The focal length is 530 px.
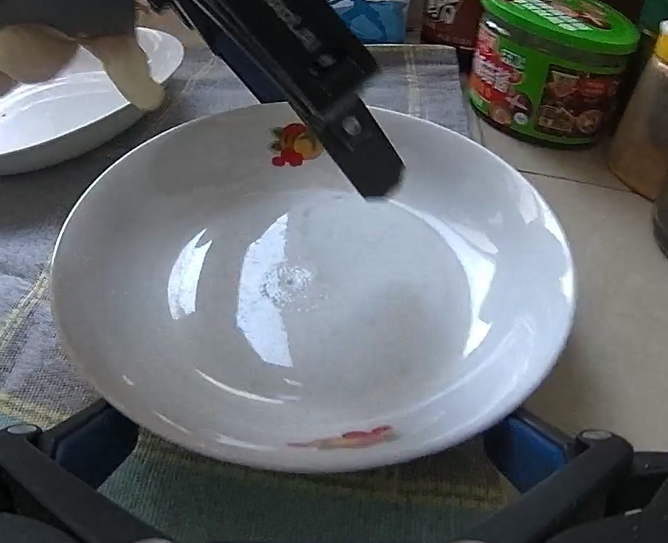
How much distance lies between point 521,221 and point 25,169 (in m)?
0.23

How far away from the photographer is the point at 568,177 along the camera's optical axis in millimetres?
278

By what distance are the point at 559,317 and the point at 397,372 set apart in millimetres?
55

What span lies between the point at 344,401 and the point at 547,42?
0.735 feet

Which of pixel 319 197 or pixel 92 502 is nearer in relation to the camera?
pixel 92 502

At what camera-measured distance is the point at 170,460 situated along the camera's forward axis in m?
0.15

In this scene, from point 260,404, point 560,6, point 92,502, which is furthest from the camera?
point 560,6

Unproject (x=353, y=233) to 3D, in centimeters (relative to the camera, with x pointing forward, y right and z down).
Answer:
(21.9, 0.8, -1.5)

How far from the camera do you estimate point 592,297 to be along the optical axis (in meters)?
0.21

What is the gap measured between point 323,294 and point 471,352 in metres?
0.06

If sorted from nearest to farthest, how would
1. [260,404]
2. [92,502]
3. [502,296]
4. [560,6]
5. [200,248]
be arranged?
[92,502] → [260,404] → [502,296] → [200,248] → [560,6]

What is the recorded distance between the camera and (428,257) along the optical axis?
0.687 feet

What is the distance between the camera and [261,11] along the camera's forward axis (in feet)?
0.36

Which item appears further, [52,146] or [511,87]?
[511,87]

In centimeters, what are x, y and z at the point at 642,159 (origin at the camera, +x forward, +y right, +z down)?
(26.5, 17.8, -6.4)

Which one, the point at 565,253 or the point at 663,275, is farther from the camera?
the point at 663,275

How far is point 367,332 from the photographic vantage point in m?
0.18

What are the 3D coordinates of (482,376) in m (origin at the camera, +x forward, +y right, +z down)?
(0.150, 0.044, 0.030)

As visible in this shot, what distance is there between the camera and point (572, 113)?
283 millimetres

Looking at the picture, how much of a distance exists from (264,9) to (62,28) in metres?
0.06

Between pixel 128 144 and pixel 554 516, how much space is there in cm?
27.4

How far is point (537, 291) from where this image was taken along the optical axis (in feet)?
0.55

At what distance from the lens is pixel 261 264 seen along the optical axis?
0.20 m
